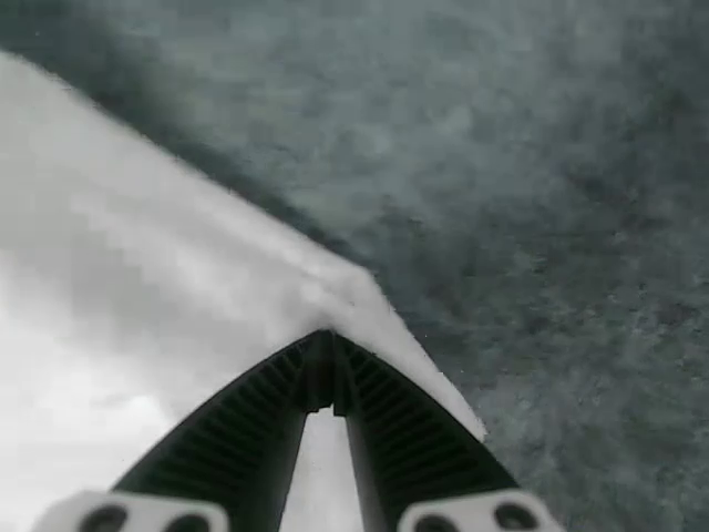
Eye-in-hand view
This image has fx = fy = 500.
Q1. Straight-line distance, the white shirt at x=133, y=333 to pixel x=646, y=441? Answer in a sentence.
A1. The segment joining the white shirt at x=133, y=333 and pixel x=646, y=441 has a length of 13.7cm.

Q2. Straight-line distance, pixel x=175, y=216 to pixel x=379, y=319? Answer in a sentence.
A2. The segment joining pixel x=175, y=216 and pixel x=379, y=319 has a length of 5.2cm.

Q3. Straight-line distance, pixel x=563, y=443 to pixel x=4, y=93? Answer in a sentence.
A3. The segment joining pixel x=563, y=443 and pixel x=4, y=93 has a length of 15.7cm.

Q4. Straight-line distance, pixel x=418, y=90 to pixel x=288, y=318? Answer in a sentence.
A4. The segment joining pixel x=418, y=90 and pixel x=288, y=318 has a length of 5.9cm.

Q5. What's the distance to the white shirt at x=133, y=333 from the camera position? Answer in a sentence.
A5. Measured from the camera, the white shirt at x=133, y=333 is 11.9cm away.

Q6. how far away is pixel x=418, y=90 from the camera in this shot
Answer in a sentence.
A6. From the viewpoint of this photo, pixel x=418, y=90 is 10.5cm away.

